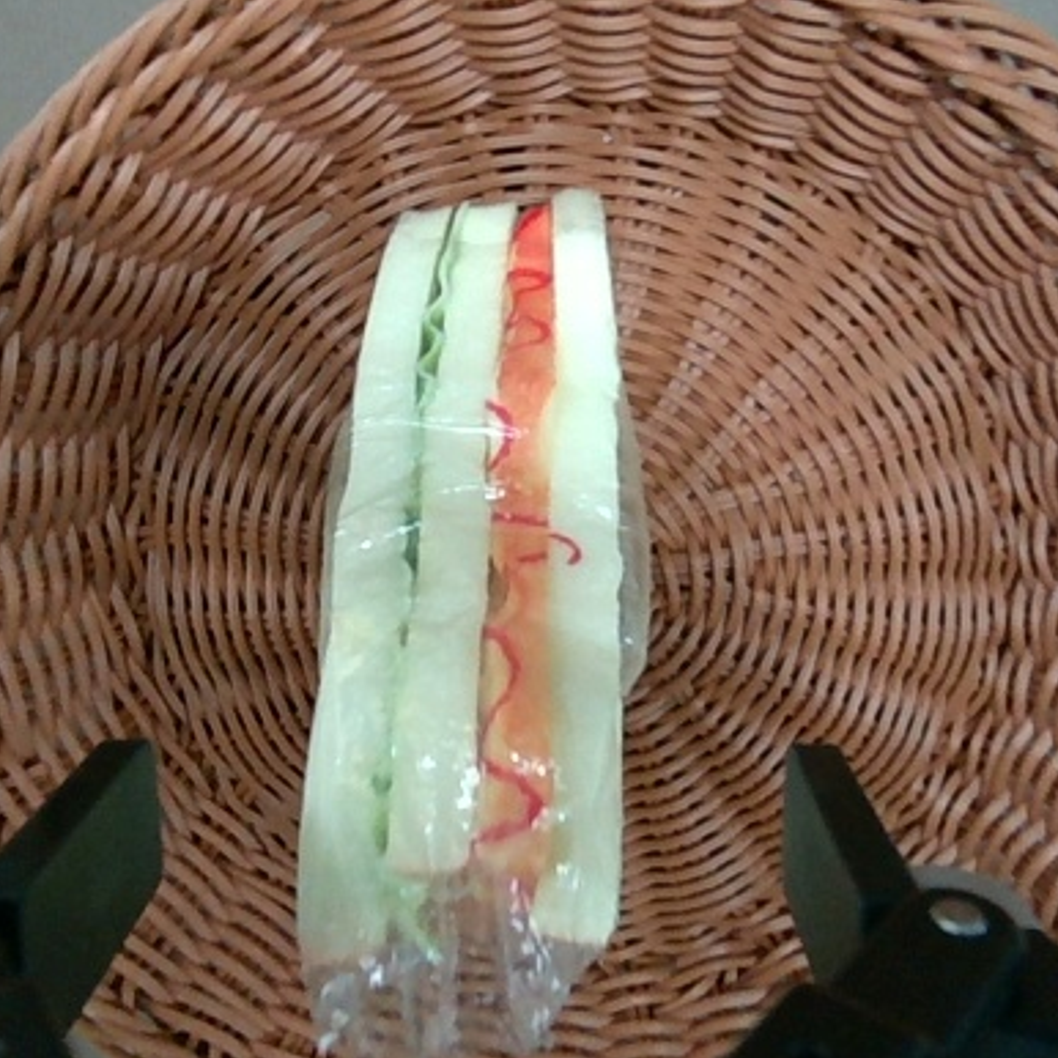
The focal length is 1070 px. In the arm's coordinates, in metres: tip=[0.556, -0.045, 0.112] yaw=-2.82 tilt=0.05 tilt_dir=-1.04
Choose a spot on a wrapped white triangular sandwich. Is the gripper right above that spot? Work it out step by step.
Wrapped white triangular sandwich: at (475, 626)
Going straight down, the gripper lands at: (479, 760)
Gap right in the picture ≈ -0.001 m
Gap up in the picture ≈ 0.019 m
Picture right, in the arm's axes = (cos(yaw), sin(yaw)) = (cos(-2.82), sin(-2.82)) = (-0.949, -0.316)
Picture up, in the arm's axes = (-sin(yaw), cos(yaw)) = (0.316, -0.949)
Move = gap right × picture right + gap up × picture up = -0.001 × (-0.949, -0.316) + 0.019 × (0.316, -0.949) = (0.007, -0.018) m
Goal = tip + move = (0.556, -0.045) + (0.007, -0.018) = (0.563, -0.063) m
Distance to move = √(0.007² + (-0.018)²) = 0.019 m
Lined up (within 0.02 m)? 0.019 < 0.02, so yes
